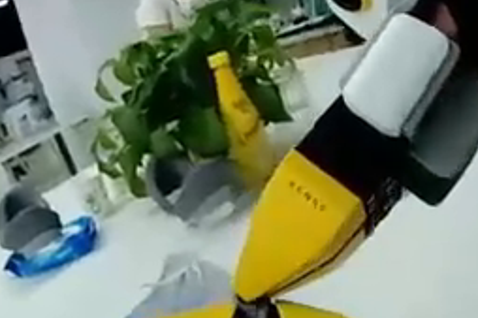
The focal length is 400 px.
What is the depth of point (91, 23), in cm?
304.0
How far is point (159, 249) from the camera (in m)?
0.509
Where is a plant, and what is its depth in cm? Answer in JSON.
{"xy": [164, 115], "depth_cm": 59.8}
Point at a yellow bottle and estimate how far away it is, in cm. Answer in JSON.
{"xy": [243, 125], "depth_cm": 58.4}
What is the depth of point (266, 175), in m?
0.614
